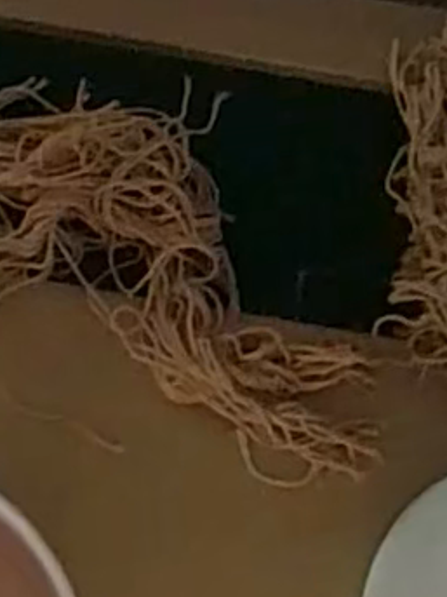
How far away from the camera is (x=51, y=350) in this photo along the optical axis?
515mm

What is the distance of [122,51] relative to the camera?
57.0cm

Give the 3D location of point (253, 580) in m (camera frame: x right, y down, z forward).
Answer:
(0.014, 0.132, 0.508)

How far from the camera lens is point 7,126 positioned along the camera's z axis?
0.537 meters

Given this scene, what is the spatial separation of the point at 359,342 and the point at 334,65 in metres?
0.154

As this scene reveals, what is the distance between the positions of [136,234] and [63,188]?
0.043 m

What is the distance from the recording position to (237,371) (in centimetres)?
50.7

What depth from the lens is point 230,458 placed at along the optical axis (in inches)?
20.29

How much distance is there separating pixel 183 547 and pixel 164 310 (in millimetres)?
113

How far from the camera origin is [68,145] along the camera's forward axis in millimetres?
511

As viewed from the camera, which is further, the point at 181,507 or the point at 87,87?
the point at 87,87

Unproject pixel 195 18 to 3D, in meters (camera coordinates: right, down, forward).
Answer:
(-0.015, -0.150, 0.574)

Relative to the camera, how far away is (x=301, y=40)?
1.903 ft

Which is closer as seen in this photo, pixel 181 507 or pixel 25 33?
pixel 181 507

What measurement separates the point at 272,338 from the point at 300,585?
0.382 feet

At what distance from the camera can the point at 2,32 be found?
1.852ft

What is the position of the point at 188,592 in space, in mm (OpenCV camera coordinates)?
(-16, 137, 504)

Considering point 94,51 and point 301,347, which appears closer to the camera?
point 301,347

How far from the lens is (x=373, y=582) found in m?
0.510

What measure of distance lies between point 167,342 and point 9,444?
8.9cm

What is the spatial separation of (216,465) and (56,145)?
0.562 ft
